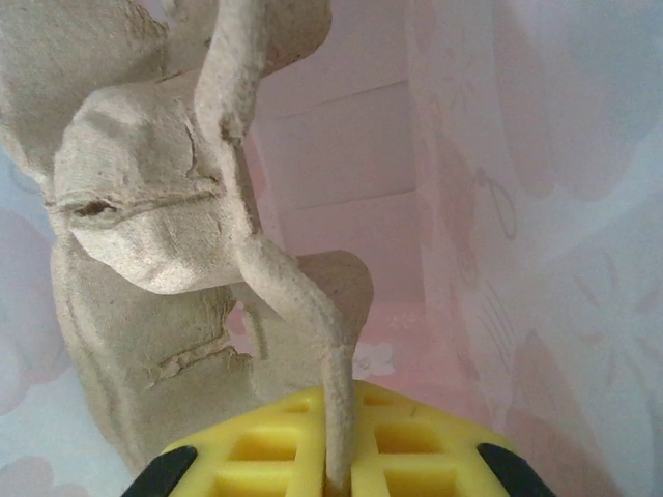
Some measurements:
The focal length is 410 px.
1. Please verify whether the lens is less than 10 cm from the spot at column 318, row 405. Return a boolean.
True
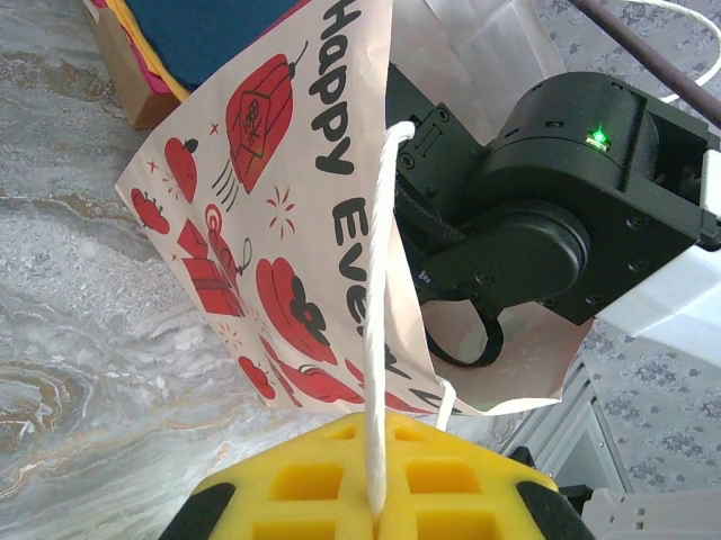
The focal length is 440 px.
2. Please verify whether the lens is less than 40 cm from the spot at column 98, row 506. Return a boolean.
True
